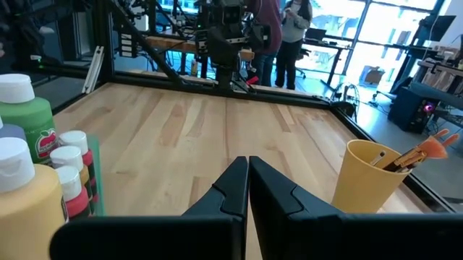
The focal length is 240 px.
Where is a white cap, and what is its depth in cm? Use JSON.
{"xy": [17, 165], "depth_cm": 13.3}
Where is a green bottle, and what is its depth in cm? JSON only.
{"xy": [24, 108], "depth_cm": 22.8}
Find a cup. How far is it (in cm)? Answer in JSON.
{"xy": [367, 184], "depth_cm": 30.1}
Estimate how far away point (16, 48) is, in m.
0.686
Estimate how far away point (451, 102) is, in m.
2.792
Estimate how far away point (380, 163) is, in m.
0.344
